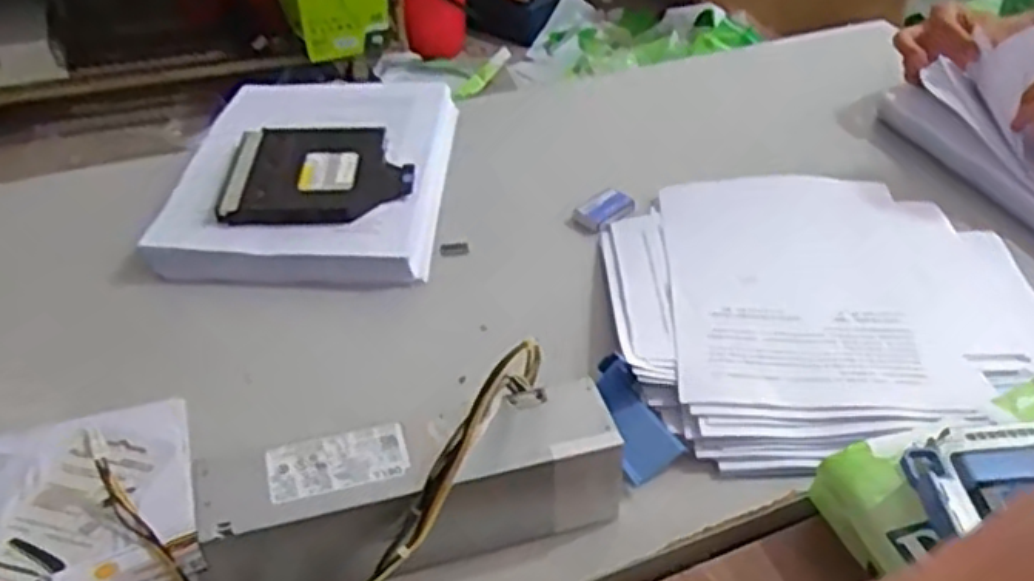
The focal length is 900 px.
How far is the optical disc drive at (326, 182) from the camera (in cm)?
79.2
